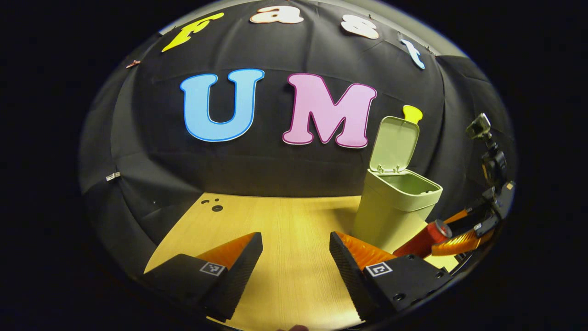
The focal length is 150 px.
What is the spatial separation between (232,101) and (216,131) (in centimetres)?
13.7

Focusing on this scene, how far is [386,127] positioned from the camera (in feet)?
1.148

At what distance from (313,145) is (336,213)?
0.348m

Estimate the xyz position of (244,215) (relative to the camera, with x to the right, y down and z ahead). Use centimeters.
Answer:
(-20.6, 21.4, 55.1)

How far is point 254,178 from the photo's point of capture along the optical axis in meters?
0.616

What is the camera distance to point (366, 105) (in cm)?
47.2

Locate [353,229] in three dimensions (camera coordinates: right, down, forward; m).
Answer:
(0.214, 0.249, 0.469)

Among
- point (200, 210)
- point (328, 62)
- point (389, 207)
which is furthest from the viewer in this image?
point (200, 210)

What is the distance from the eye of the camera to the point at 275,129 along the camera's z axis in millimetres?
504

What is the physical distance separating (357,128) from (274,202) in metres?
0.517

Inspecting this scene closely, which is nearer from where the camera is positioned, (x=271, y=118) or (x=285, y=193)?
(x=271, y=118)

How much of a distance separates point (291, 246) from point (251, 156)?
402 mm

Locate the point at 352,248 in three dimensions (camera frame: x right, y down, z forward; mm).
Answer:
(49, 77, 102)

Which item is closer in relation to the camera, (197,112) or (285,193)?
(197,112)

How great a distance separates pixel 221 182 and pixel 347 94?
67.6 cm

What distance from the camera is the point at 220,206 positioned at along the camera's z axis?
590 millimetres

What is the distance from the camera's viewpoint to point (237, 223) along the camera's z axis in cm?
49.9

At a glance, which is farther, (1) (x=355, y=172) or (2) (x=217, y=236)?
(1) (x=355, y=172)

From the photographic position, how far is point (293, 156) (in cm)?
56.9

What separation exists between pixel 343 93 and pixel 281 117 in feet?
0.813

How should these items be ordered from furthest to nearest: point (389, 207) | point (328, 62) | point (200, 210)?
point (200, 210)
point (328, 62)
point (389, 207)

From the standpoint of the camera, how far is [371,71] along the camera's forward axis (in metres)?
0.393

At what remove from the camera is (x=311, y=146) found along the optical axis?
551 mm
